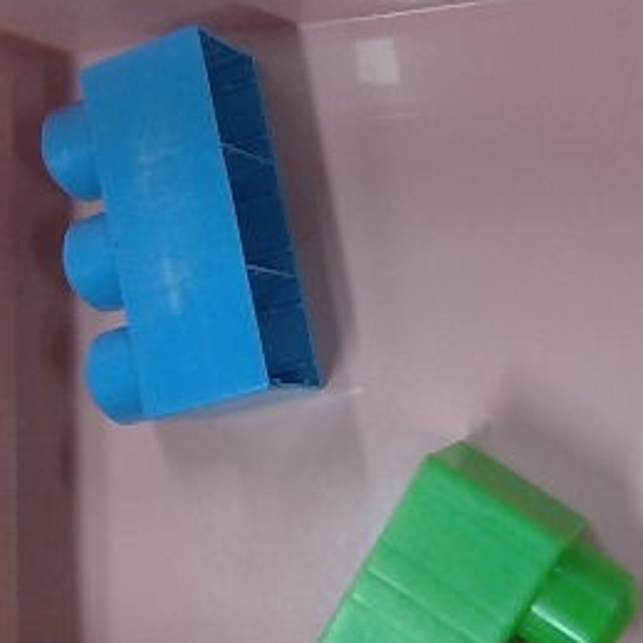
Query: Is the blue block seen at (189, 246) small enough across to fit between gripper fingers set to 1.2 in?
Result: no
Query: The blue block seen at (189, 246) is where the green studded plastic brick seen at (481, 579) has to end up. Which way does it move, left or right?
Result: left
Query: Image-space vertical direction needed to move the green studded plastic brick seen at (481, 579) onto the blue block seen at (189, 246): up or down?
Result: up
